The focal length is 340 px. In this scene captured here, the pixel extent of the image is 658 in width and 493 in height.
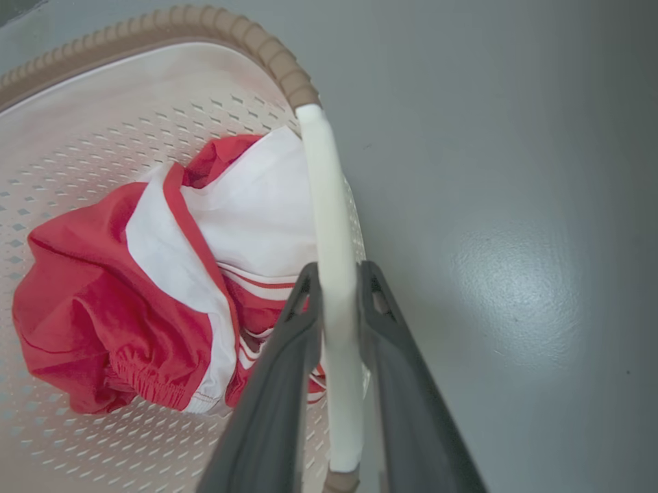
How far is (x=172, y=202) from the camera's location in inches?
7.92

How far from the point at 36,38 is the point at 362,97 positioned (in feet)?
1.319

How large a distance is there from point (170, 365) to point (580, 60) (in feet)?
1.063

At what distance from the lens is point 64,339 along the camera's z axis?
0.216 m

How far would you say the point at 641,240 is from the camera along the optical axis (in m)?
0.191

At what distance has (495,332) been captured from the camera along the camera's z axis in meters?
0.213

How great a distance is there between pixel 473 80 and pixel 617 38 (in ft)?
0.288

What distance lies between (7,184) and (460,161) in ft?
0.998

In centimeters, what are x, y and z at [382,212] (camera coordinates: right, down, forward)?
(3.8, -2.4, 23.8)

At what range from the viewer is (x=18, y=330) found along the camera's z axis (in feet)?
0.724

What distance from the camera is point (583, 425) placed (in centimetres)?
19.6

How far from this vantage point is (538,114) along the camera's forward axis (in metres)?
0.211

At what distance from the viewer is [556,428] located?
0.655 ft

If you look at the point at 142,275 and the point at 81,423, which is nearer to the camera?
the point at 142,275

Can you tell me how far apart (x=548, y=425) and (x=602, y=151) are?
0.559 feet

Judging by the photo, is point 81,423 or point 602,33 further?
point 81,423

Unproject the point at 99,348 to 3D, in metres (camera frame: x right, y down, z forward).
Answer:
(-0.158, 0.070, 0.228)

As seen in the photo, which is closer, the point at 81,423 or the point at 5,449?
the point at 5,449

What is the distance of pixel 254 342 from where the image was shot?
0.216m

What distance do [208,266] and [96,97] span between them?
107 millimetres

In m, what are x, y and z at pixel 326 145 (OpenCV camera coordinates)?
(-0.001, -0.030, 0.100)
